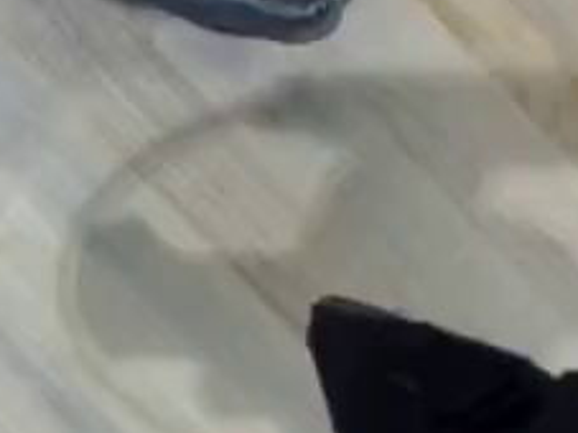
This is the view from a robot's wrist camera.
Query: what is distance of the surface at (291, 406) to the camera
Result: Looks like 441 millimetres.
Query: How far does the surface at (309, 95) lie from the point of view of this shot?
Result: 420 millimetres, roughly.
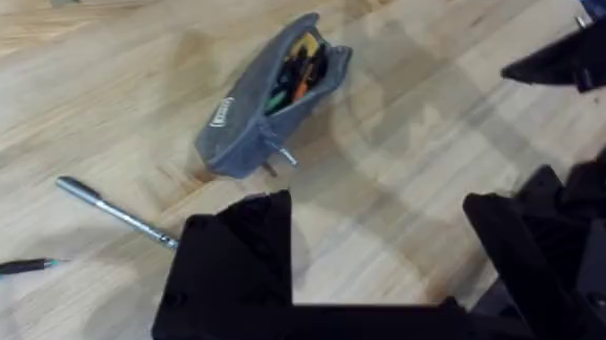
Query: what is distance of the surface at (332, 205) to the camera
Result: Looks like 512 millimetres.
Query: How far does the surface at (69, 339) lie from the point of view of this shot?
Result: 365 millimetres, roughly.
